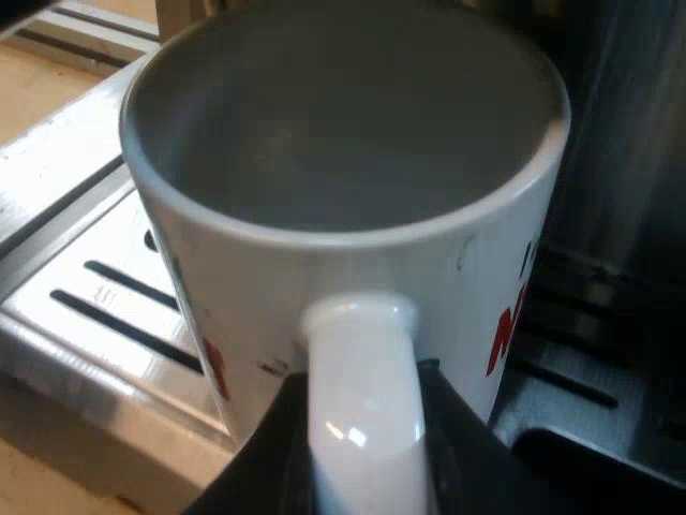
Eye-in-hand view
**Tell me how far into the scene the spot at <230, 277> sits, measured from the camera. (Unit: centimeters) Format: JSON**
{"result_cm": 10.8}

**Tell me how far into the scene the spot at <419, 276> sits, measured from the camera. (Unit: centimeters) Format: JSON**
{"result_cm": 10.5}

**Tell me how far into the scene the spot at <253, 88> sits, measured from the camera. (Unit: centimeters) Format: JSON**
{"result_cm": 15.7}

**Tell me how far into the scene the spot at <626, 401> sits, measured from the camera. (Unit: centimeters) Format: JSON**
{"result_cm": 19.6}

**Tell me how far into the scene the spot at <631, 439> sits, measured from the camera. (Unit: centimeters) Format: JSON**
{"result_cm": 18.7}

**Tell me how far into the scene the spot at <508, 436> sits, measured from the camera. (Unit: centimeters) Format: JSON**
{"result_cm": 18.9}

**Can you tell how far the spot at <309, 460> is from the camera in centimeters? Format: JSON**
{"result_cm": 8.6}

